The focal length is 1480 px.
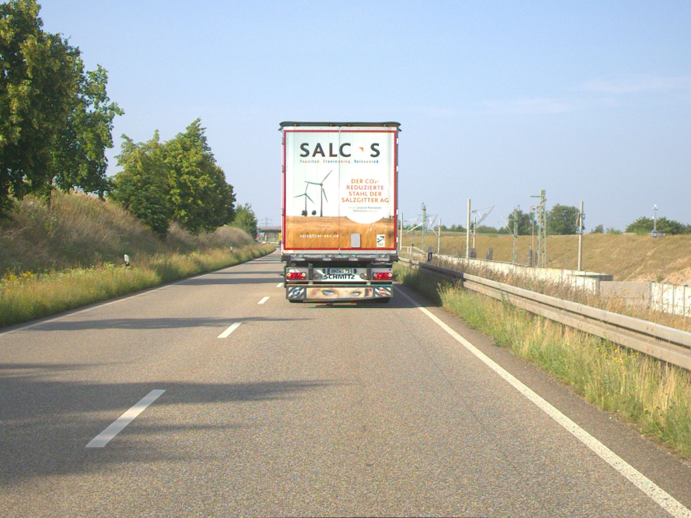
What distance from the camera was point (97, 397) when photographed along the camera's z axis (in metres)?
14.4

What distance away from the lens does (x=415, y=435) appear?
11.7 metres

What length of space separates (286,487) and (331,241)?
2222 cm

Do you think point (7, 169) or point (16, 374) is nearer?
point (16, 374)

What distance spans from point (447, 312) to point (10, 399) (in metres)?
16.9

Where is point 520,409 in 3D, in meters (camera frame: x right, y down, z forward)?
(1.59, 1.36, 13.46)

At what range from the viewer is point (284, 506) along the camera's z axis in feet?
28.0

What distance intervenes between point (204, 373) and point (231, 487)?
7.76 meters

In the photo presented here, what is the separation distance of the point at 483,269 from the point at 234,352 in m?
14.8

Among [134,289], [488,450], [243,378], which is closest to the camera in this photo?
[488,450]

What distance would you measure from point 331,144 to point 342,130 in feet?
1.38

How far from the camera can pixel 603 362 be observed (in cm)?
1486

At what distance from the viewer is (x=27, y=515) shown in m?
8.27

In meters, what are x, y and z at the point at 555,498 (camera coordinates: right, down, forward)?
(1.25, 1.41, 8.76)

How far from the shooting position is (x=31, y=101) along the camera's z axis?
46.6 meters

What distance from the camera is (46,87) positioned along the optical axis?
47.4 metres

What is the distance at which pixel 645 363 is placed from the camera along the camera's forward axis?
1345 cm

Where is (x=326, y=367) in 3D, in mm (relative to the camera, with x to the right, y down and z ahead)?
(-231, 1298, 17777)

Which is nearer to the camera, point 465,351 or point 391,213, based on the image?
point 465,351

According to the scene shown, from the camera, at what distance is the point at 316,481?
9.47 meters

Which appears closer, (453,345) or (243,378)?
(243,378)

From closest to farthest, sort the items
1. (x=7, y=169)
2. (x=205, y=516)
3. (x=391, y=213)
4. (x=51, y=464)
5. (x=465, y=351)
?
1. (x=205, y=516)
2. (x=51, y=464)
3. (x=465, y=351)
4. (x=391, y=213)
5. (x=7, y=169)

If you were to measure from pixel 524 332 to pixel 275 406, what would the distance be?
24.5ft
